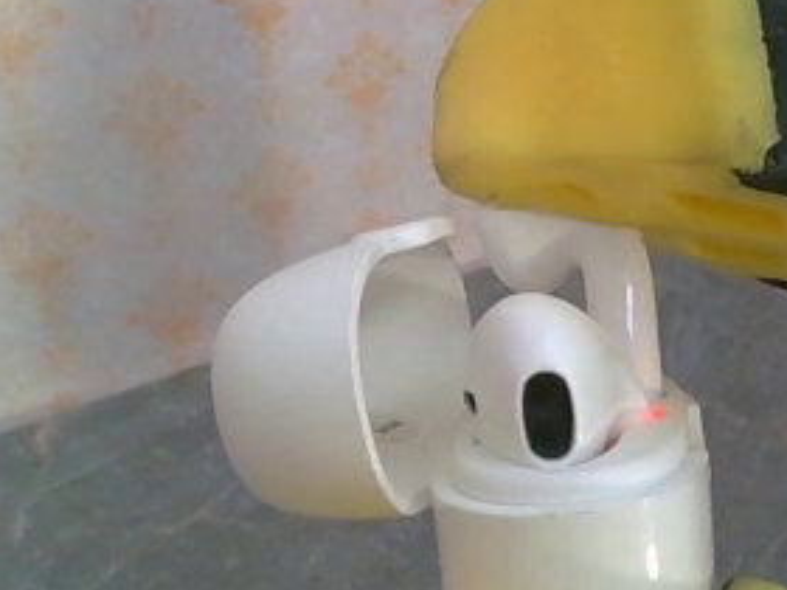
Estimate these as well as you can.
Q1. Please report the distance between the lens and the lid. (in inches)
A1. 2.9

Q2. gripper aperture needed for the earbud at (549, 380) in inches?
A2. 0.5

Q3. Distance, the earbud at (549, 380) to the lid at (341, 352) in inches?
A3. 0.6

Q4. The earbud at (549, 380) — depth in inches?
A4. 3.0

